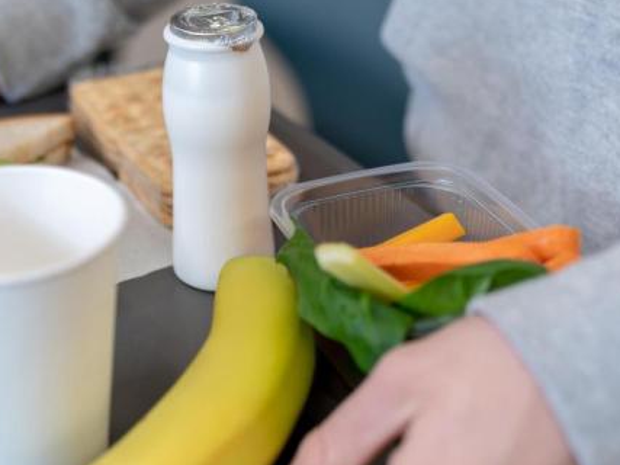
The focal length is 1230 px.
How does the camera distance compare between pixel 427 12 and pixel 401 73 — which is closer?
pixel 427 12

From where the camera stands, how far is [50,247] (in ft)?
1.94

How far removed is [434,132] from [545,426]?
21.2 inches

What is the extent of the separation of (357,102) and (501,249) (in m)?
0.96

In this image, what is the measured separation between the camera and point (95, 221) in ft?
1.86

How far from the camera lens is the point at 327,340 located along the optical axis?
69 cm

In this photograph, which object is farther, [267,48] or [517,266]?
[267,48]

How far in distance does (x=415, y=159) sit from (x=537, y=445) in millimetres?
609

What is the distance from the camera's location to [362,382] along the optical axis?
0.62 m

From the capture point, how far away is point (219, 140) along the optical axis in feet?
2.20

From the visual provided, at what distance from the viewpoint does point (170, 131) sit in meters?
0.69

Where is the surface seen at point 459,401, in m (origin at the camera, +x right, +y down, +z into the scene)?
(0.06, 0.07, 0.53)

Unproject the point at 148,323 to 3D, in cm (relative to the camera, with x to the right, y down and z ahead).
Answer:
(-9, 5, 72)

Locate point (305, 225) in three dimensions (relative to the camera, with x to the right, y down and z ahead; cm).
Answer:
(0, 0, 74)

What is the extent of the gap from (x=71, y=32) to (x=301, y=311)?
1.47ft

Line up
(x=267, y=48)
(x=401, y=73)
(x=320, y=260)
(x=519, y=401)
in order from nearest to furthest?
(x=519, y=401), (x=320, y=260), (x=401, y=73), (x=267, y=48)

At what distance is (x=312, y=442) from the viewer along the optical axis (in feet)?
1.88

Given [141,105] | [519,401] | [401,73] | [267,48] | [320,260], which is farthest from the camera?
[267,48]

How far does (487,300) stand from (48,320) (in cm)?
19

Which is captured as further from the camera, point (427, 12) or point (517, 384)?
point (427, 12)

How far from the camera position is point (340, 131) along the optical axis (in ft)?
5.43

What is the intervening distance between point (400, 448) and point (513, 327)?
7 centimetres

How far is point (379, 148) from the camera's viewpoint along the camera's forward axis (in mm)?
1568
